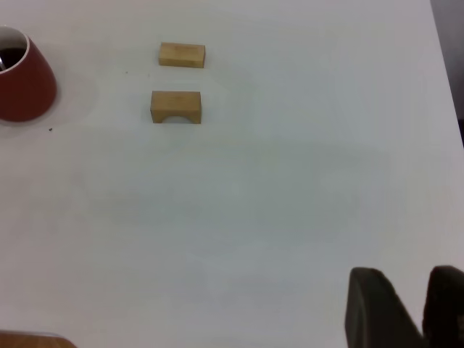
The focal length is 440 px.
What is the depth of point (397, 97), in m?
0.60
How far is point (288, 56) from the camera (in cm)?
62.6
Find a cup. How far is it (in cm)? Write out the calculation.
Pixel: (27, 83)
Endpoints: (28, 37), (28, 119)
Size in pixels = 119 - 37 = 82 px
Actual size: about 10.0 cm
Depth = focal length * actual size / size in pixels = 440 * 10.0 / 82 = 53.7 cm
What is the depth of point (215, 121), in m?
0.57
